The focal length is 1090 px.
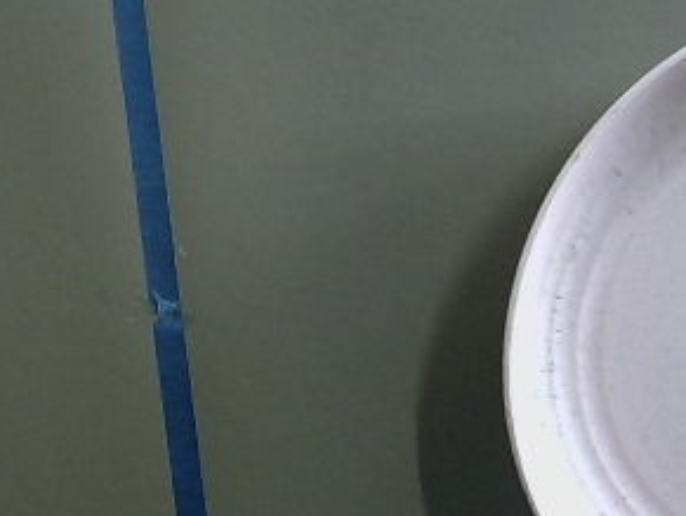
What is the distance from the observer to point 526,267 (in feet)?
1.105

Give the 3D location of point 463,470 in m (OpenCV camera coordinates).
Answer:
(0.039, 0.070, 0.359)

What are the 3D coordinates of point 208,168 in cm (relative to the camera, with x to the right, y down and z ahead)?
(-4.2, -2.8, 34.3)

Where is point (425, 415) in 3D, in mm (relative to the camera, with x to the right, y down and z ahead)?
(27, 51, 356)

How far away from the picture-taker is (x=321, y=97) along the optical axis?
345 millimetres

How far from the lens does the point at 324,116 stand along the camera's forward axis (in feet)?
1.133

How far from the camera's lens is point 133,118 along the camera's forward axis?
339 millimetres

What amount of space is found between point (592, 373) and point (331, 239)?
94mm

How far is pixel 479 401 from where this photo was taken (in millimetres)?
358

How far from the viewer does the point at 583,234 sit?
34.3cm

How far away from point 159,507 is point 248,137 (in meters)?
0.122

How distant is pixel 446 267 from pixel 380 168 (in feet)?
0.126

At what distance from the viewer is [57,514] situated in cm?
34.5

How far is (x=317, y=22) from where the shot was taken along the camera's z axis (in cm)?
34.3

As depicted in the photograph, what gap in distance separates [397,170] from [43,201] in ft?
0.365

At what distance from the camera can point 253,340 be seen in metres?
0.348

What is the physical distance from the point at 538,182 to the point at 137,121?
12.9 centimetres

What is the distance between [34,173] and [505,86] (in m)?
0.151
